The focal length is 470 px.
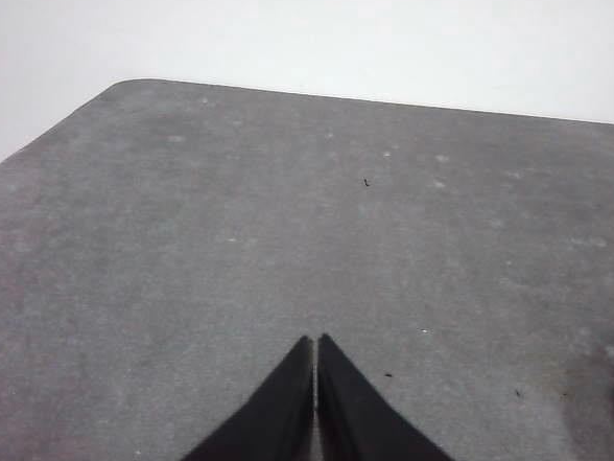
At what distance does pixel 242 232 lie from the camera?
379 mm

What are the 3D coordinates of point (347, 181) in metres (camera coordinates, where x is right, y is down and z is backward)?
(0.040, -0.049, -0.473)

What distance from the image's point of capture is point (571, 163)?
56.0 centimetres

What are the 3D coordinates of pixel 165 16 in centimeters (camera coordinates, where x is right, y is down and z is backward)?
(-18.9, -28.6, -64.3)

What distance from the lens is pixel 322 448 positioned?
0.224 m

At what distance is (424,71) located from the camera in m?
0.683

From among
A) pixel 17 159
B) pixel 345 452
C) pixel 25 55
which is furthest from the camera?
pixel 25 55

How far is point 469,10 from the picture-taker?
2.096ft

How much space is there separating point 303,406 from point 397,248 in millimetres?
292

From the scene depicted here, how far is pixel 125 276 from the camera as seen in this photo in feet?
1.055

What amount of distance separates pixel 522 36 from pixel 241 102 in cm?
39.8

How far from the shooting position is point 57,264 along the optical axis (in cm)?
32.5

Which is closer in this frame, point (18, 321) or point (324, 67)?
point (18, 321)

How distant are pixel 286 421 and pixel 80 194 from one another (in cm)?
38.0

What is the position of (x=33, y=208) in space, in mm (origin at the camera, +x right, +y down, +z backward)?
(-216, -17, -383)

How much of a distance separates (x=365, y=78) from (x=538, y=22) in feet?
0.795

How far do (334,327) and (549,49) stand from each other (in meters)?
0.582

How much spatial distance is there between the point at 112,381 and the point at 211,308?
0.072 meters

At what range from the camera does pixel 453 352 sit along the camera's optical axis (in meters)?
0.287

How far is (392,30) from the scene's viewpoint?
0.650 meters

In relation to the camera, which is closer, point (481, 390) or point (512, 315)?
point (481, 390)

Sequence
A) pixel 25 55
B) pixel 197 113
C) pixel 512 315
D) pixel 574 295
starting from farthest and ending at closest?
pixel 25 55 > pixel 197 113 > pixel 574 295 > pixel 512 315

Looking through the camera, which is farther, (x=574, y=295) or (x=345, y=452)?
(x=574, y=295)
